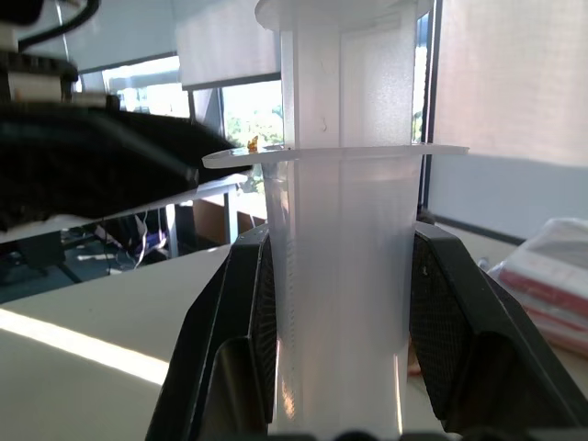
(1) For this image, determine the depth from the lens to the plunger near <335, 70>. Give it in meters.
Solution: 0.074 meters.
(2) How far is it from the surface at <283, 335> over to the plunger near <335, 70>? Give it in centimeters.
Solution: 6.1 centimeters.
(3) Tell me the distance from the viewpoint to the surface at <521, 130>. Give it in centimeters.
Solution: 77.2 centimeters.
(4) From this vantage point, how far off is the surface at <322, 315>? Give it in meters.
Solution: 0.085 meters.
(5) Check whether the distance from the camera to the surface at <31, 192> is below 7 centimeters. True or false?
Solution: False.
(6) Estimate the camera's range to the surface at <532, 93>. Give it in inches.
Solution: 29.4 inches.
